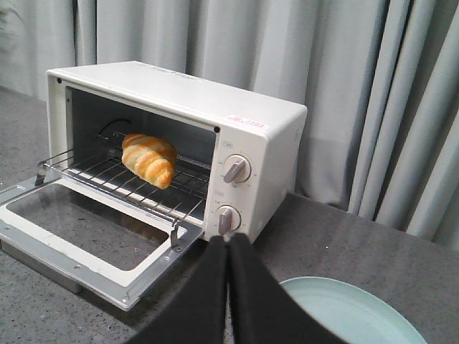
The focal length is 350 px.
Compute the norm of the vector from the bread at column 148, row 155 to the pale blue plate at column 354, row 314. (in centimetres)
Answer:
Approximately 35.8 centimetres
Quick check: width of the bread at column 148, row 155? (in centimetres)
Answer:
Approximately 8.6 centimetres
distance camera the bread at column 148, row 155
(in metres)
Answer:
Approximately 0.530 metres
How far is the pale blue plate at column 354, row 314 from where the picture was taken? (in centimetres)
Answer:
Approximately 45.3 centimetres
